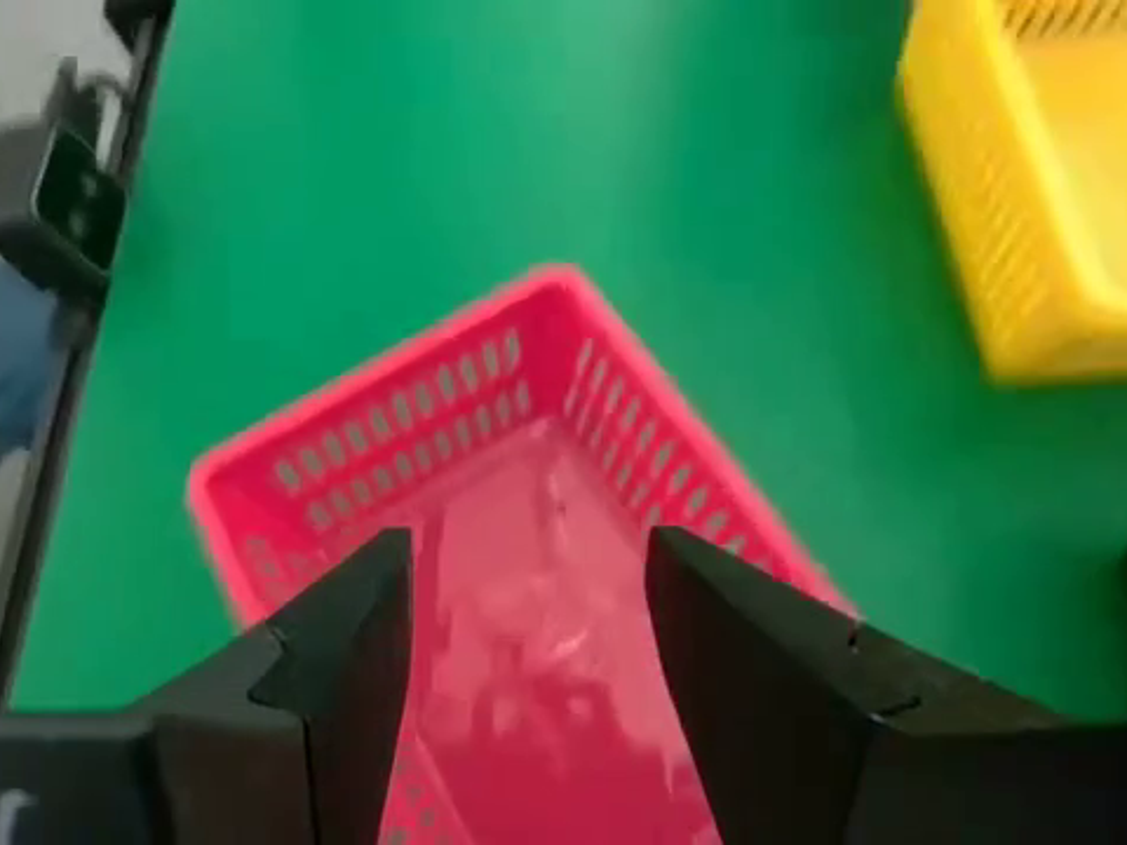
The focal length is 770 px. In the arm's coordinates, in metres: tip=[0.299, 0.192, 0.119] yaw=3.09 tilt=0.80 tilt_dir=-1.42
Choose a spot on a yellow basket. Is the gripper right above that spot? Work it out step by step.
Yellow basket: pixel (1050, 83)
Spot straight below the gripper: (576, 656)
Error right in the image ≈ 0.169 m
Error up in the image ≈ 0.183 m
Image right, in the arm's axes = (cos(yaw), sin(yaw)) = (cos(3.09), sin(3.09)) = (-0.999, 0.052)
Image up, in the arm's axes = (-sin(yaw), cos(yaw)) = (-0.052, -0.999)
Move = error right × image right + error up × image up = 0.169 × (-0.999, 0.052) + 0.183 × (-0.052, -0.999) = (-0.178, -0.174) m
Target = tip + move = (0.299, 0.192) + (-0.178, -0.174) = (0.121, 0.018) m
Length of the move = √((-0.178)² + (-0.174)²) = 0.249 m
Lined up (within 0.02 m)? 0.249 ≥ 0.02, so no
